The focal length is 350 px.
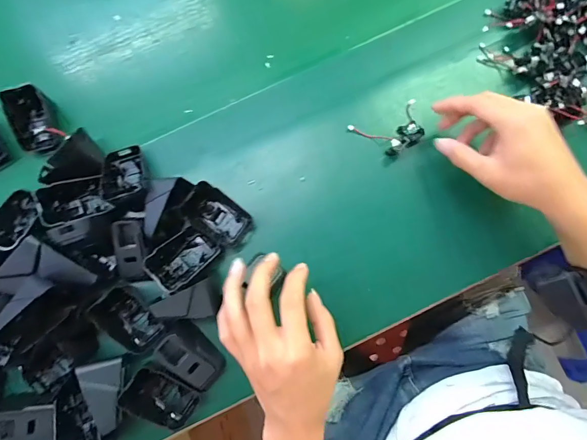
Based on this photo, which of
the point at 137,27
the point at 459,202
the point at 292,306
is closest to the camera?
the point at 292,306

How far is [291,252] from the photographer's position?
0.41 metres

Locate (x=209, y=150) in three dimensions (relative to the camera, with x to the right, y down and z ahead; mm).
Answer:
(-95, -79, 400)

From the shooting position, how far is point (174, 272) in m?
0.36

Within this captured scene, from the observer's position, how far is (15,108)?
15.17 inches

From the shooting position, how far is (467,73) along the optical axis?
411 millimetres

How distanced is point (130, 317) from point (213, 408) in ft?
0.42

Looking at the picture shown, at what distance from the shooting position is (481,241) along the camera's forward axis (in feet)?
1.30

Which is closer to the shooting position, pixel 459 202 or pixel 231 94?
pixel 459 202

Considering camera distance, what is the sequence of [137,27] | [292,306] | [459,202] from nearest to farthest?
[292,306] → [459,202] → [137,27]

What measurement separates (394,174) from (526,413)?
286 millimetres

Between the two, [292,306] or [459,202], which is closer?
[292,306]

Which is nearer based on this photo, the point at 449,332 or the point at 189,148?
the point at 189,148

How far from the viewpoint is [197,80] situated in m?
0.44

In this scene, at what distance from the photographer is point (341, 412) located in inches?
17.67

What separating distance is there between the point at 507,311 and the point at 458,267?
14.1 cm

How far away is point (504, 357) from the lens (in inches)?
17.74

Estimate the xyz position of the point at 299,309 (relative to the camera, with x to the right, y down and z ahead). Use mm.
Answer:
(5, 73, 288)

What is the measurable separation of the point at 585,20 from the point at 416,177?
0.25 m

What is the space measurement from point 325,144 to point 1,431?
429 mm

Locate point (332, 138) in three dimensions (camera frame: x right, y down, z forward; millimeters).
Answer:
(44, -94, 406)

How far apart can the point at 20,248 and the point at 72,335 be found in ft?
0.33

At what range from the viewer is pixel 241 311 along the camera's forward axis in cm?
29.0
